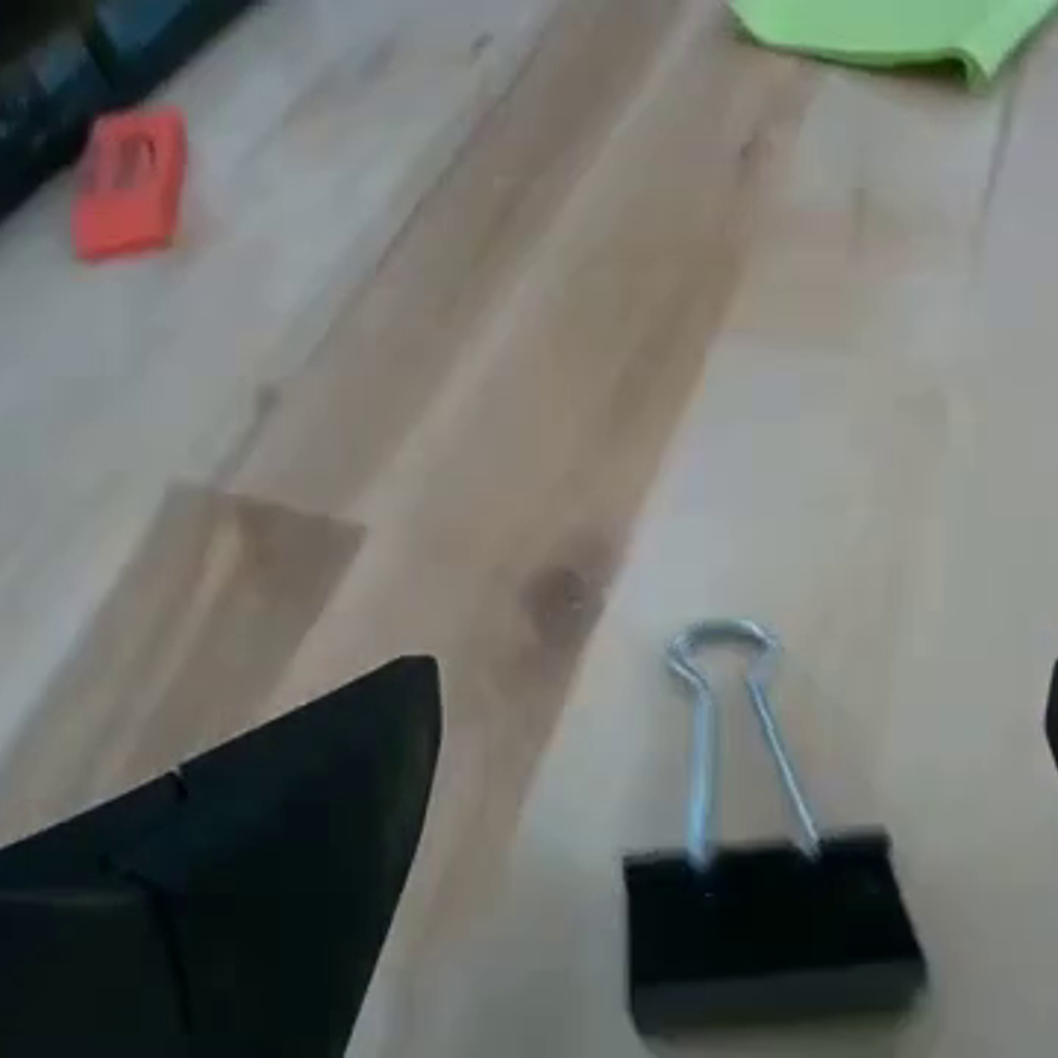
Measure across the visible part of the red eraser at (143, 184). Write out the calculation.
Real size ≈ 2.3 cm
Endpoints: (83, 176), (179, 190)
Size in pixels = √((179 − 83)² + (190 − 176)²) = 97 px
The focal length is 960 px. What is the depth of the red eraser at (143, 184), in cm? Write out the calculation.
Distance = focal length × real size / size in pixels = 960 × 2.3 / 97 = 22.8 cm
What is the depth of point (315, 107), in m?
0.245
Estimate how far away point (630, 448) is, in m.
0.168
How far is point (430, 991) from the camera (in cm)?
11.6
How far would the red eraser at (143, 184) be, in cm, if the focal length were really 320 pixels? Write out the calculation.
Distance = focal length × real size / size in pixels = 320 × 2.3 / 97 = 7.6 cm
